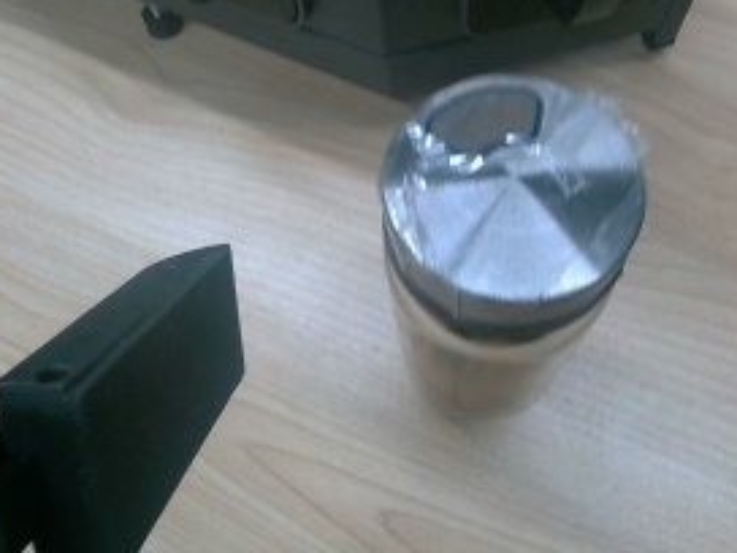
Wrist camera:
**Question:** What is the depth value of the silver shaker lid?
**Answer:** Approx. 11.8 cm.

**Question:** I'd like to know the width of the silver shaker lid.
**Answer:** Approx. 5.1 cm.

